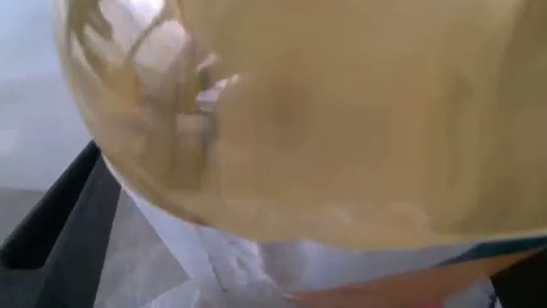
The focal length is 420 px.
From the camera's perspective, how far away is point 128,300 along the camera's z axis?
6.26 inches

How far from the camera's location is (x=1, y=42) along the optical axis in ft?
0.477

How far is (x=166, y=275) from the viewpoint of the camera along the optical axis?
16.3 cm

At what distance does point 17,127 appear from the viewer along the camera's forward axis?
6.20 inches

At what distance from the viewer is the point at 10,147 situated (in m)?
0.160

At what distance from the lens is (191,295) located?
162 mm

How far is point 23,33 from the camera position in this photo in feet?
0.488

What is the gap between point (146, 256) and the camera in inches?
6.51

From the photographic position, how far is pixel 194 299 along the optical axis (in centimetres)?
16.2

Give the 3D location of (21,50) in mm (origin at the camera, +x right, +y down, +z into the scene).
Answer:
(-94, -39, 149)
